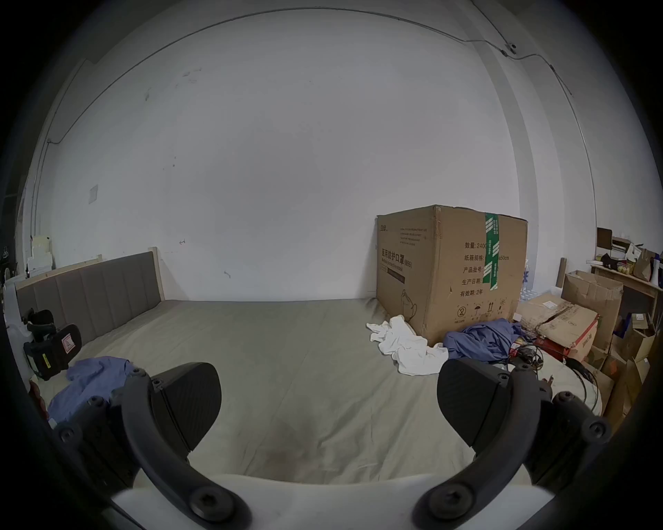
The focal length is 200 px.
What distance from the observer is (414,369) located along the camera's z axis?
1.613 ft

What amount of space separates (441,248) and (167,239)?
5.103 ft

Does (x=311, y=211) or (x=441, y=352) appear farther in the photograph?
(x=311, y=211)

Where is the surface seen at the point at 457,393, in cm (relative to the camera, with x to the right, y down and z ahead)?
(5.6, 5.7, 6.3)

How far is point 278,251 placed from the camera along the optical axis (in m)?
1.116

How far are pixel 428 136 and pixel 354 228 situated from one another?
32.84 inches

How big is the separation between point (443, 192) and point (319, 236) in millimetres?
863

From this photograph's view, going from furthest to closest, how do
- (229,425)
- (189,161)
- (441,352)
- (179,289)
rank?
(179,289)
(189,161)
(441,352)
(229,425)

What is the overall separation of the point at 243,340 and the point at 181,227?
0.917 m

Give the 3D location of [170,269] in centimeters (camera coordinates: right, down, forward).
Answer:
(-113.1, 2.6, 107.3)

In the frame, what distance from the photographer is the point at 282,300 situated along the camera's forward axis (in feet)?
3.850

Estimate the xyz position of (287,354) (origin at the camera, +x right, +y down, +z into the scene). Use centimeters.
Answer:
(-15.1, 30.4, 61.9)

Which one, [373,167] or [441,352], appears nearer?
[441,352]

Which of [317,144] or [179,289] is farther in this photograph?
[179,289]

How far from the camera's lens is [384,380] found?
48.4 cm

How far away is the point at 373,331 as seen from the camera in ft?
2.508

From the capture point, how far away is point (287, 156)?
1.015m

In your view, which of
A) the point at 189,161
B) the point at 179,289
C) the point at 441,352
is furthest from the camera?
the point at 179,289

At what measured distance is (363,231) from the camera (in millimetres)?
1130

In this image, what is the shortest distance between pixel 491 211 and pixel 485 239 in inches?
38.35

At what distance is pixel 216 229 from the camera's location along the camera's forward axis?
1062mm

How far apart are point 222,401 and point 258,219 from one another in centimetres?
94.1

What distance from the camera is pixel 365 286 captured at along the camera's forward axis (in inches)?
46.96
